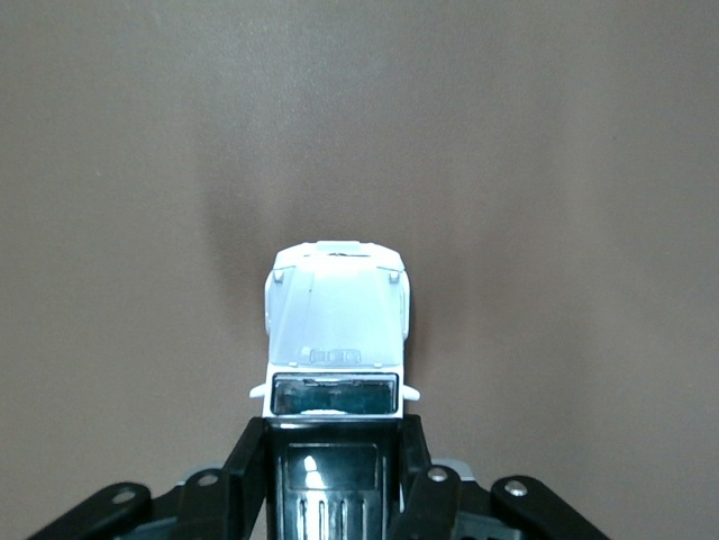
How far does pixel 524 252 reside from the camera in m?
0.17

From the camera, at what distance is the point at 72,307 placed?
175 mm

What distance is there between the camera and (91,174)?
0.547ft

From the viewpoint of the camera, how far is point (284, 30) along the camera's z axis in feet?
0.53

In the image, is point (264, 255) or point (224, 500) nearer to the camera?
point (224, 500)

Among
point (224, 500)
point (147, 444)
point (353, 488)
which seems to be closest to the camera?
point (224, 500)

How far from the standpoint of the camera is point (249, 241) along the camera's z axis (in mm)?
172

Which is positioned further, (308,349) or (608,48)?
(608,48)

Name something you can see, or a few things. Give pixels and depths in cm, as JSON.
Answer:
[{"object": "white jeep toy", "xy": [335, 321], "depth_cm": 13.6}]

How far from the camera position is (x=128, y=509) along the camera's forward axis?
102mm

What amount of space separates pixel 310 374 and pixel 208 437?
0.08 metres

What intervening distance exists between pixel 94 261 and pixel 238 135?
76 mm

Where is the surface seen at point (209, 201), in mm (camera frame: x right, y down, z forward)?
(-60, -28, 169)

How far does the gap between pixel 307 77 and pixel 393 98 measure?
33mm

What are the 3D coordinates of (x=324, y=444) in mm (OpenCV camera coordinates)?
(-12, 50, 129)

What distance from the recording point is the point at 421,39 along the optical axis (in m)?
0.16

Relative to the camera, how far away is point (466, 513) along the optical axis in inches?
4.18

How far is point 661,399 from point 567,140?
0.12 metres
